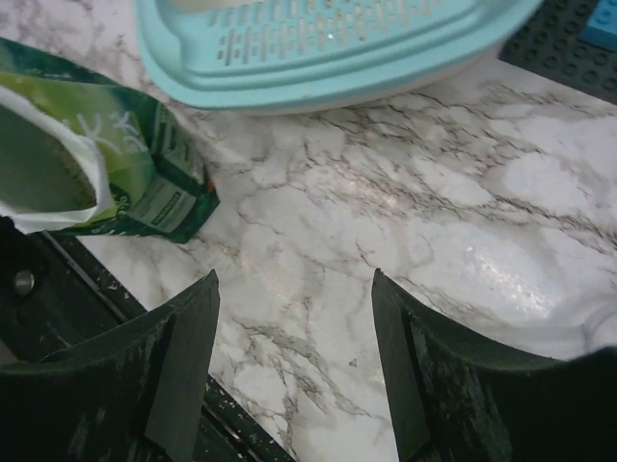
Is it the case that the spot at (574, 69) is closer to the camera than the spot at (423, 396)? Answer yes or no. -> No
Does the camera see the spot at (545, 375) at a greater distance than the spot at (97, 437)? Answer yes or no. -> No
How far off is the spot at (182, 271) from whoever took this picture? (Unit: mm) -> Approx. 402 mm
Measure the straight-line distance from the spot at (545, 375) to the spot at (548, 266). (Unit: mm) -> Approx. 317 mm
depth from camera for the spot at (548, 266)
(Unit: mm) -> Approx. 310 mm
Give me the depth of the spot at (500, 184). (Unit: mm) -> Approx. 325 mm
